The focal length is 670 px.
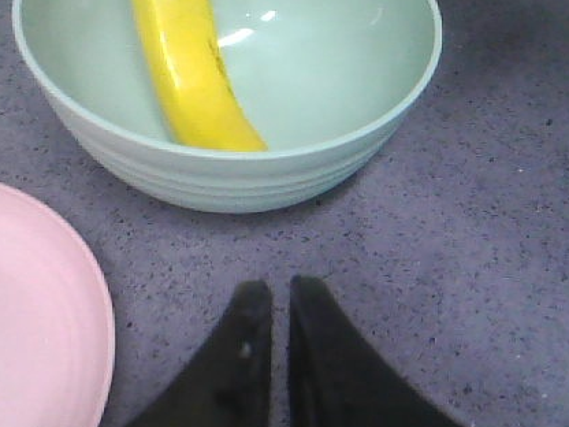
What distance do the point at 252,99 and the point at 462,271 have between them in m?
0.156

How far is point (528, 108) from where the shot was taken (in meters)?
0.441

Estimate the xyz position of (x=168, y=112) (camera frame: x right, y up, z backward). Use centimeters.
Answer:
(-6.0, 5.2, -34.5)

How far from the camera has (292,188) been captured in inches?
11.61

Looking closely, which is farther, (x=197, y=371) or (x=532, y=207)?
(x=532, y=207)

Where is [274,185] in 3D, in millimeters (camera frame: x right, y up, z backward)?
(-4, 12, -288)

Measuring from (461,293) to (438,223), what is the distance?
4.4 centimetres

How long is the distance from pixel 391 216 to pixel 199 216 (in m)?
0.105

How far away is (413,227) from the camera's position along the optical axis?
0.369 m

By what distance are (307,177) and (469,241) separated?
0.123m

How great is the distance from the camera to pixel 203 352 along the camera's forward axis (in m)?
0.088

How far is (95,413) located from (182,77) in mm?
165

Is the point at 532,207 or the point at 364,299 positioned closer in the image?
the point at 364,299

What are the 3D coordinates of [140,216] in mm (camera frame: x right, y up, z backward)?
(-75, -2, -350)

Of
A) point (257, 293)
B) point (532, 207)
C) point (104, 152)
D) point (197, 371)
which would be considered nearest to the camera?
point (197, 371)

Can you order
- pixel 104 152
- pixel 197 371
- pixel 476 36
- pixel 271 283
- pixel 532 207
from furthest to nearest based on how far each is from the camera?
pixel 476 36 → pixel 532 207 → pixel 271 283 → pixel 104 152 → pixel 197 371

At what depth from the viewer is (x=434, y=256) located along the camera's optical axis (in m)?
0.360

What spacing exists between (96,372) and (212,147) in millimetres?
123

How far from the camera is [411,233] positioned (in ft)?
1.204

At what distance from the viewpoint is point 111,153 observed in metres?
0.284

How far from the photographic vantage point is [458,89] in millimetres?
444

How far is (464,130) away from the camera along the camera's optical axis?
1.383ft
